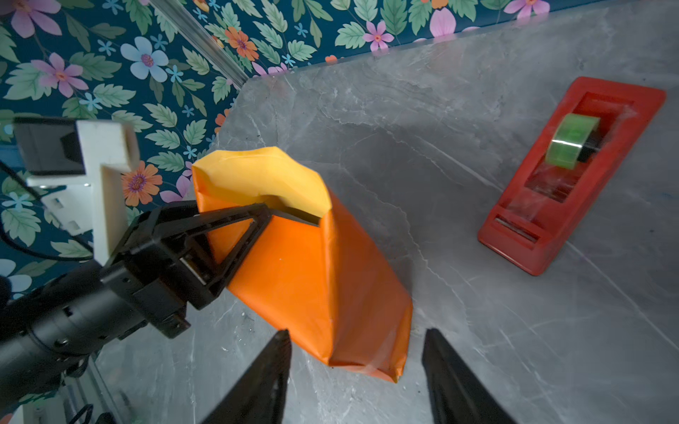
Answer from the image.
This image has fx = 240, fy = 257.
Is the red tape dispenser located at (573, 172) or is the surface at (384, 407) the farther one from the camera? The surface at (384, 407)
The surface at (165, 40) — depth? Measure in cm. 58.3 cm
Check whether the distance from the camera to the surface at (495, 265) exceeds 36 cm. Yes or no? No
How far does the surface at (452, 194) lie from the point of view of this shot? Measure in cm. 28.5 cm
How far does the surface at (454, 261) lie from the point of view of this shot? Measure in cm. 25.7 cm
Could you check if the surface at (446, 284) is closer to the camera than 60 cm? Yes or no? Yes
Need depth of the surface at (112, 272) from the camera. Measure in cm. 14.3 cm
I'd like to know the distance between the red tape dispenser located at (573, 172) and the surface at (446, 284). Measure in cm. 14.4 cm
